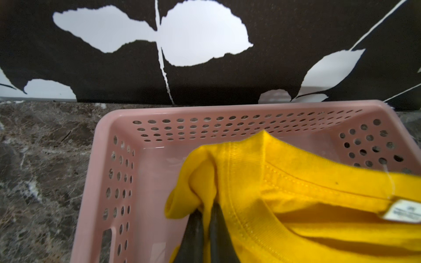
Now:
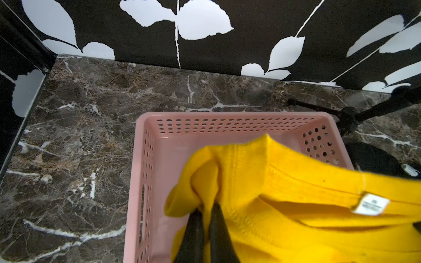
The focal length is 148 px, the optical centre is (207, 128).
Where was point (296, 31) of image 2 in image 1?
[353, 43]
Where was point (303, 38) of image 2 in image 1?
[361, 51]
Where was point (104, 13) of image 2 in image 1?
[35, 37]
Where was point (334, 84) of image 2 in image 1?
[384, 105]
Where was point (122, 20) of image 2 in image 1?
[68, 45]
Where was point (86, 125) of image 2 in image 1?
[14, 223]
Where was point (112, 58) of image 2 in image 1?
[73, 97]
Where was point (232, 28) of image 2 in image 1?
[251, 45]
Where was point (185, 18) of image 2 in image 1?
[172, 35]
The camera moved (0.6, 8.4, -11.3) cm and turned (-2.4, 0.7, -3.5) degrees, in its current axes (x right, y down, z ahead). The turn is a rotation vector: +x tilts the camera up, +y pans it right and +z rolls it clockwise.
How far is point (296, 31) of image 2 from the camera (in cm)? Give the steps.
Same point in image 1: (353, 43)
Lens distortion: small, but non-square pixels can throw off triangulation
Estimated depth ≈ 28.9 cm
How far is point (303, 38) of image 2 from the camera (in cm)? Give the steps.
Same point in image 1: (361, 51)
Lens distortion: small, but non-square pixels can throw off triangulation
Estimated depth ≈ 30.2 cm
